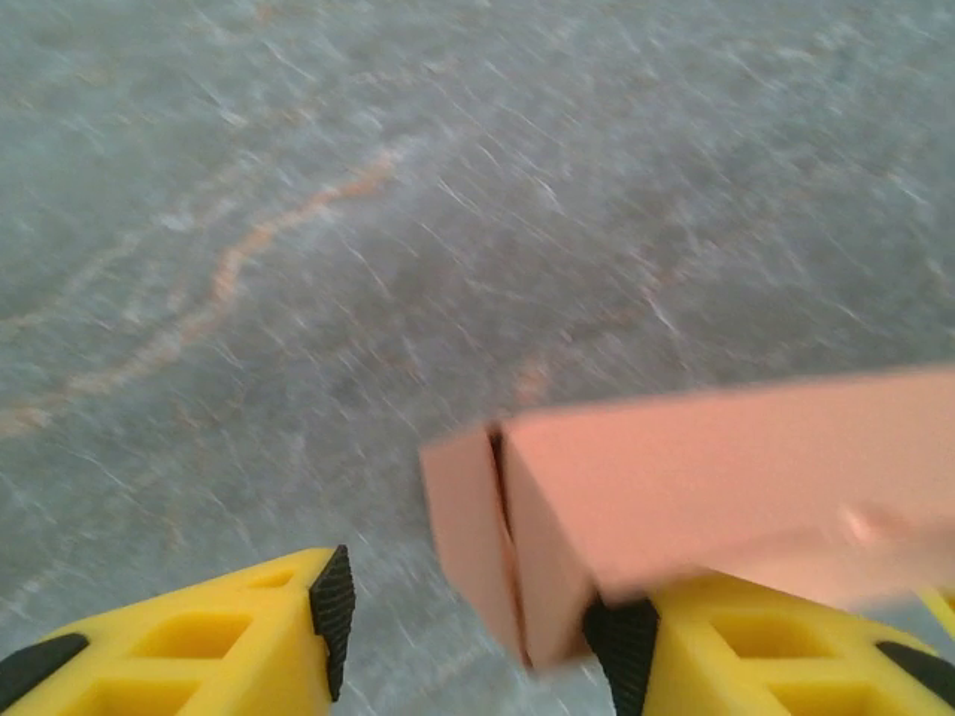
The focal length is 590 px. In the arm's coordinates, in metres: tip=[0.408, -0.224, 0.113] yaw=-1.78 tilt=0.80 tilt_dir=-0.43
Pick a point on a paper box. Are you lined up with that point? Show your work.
Paper box: pixel (716, 478)
Going straight down, the gripper lands at: (414, 566)
Gap right in the picture ~ 0.033 m
Gap up in the picture ~ 0.014 m
Picture right, in the arm's axes = (cos(yaw), sin(yaw)) = (cos(-1.78), sin(-1.78)) = (-0.208, -0.978)
Picture up, in the arm's axes = (-sin(yaw), cos(yaw)) = (0.978, -0.208)
Move = gap right * picture right + gap up * picture up = 0.033 * (-0.208, -0.978) + 0.014 * (0.978, -0.208) = (0.007, -0.035) m
Target = tip + move = (0.408, -0.224) + (0.007, -0.035) = (0.415, -0.259) m
Length of the move = sqrt(0.007**2 + (-0.035)**2) = 0.036 m
Lined up (within 0.02 m)? 0.036 >= 0.02, so no
